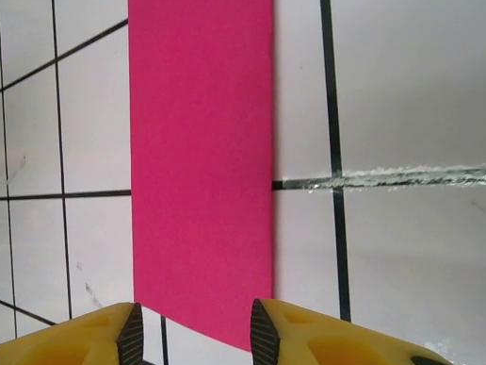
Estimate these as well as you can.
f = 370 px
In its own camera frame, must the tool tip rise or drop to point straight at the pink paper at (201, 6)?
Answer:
Up
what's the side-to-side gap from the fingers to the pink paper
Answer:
Right by 3 millimeters
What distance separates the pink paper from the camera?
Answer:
179 millimeters
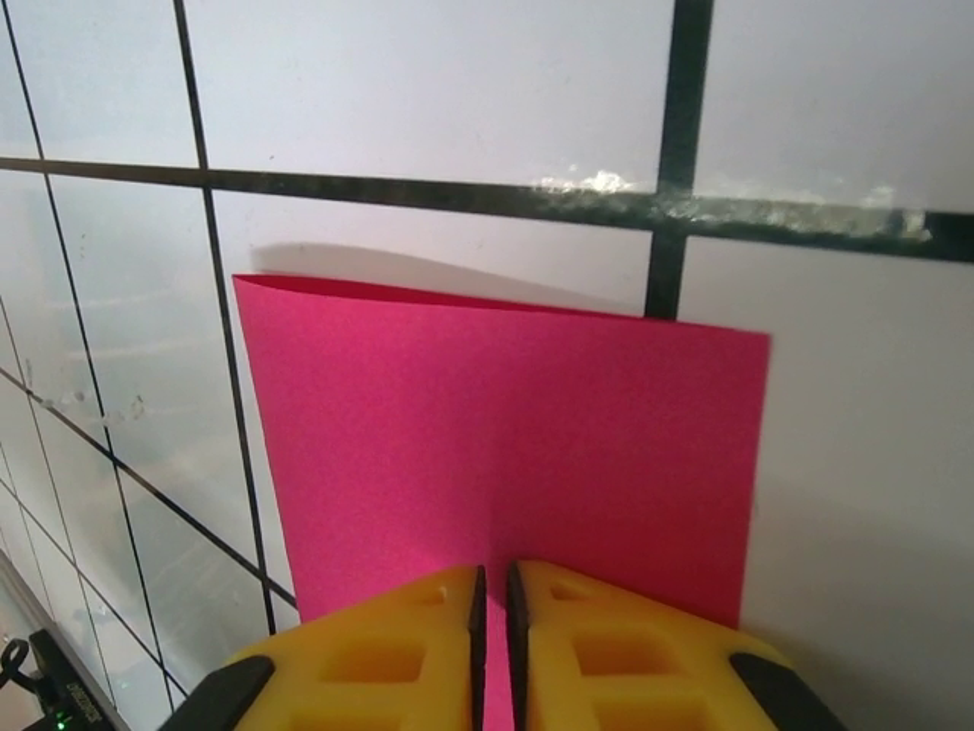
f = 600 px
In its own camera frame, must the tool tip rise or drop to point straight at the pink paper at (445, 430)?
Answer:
Up
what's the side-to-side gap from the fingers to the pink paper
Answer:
Left by 8 millimeters
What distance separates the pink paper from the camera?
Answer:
91 millimeters
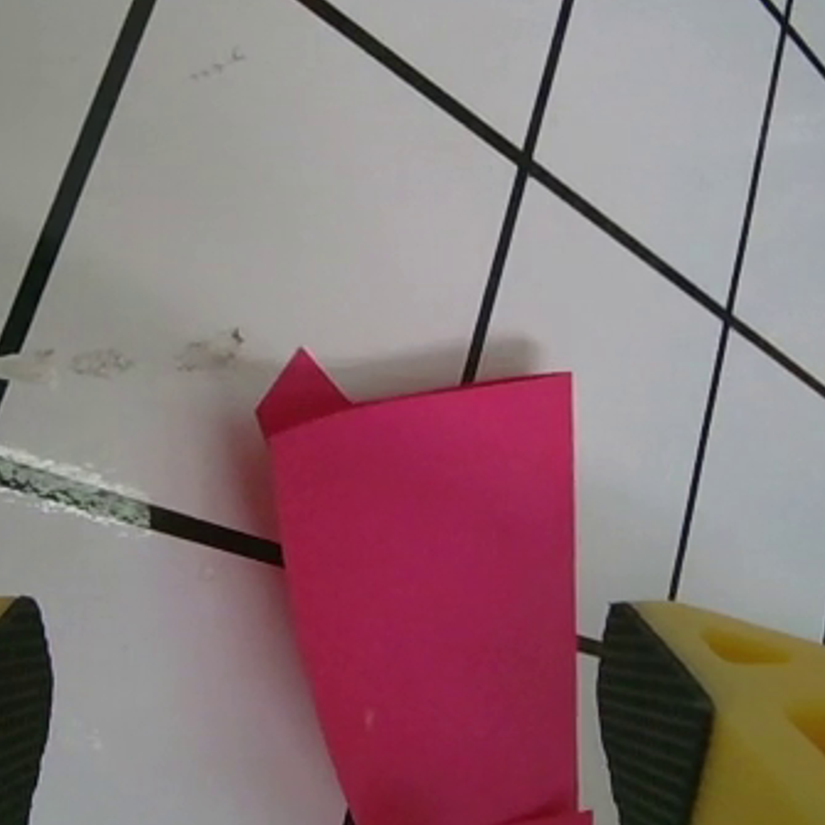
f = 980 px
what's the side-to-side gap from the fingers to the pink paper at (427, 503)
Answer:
Right by 21 millimeters
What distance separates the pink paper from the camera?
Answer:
193 millimeters
